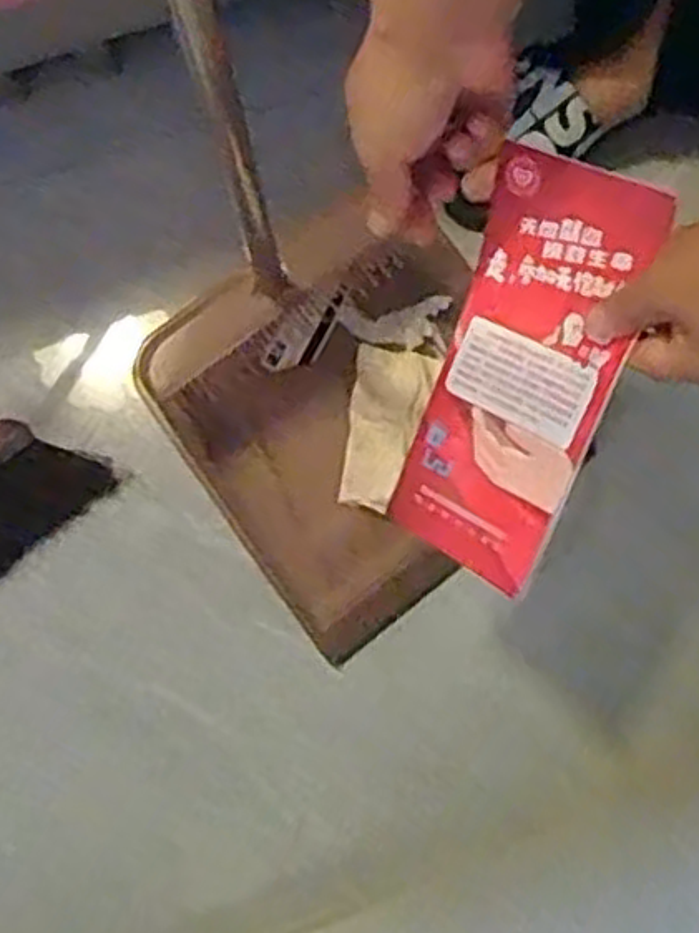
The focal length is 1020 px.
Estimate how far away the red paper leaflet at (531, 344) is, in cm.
50.7
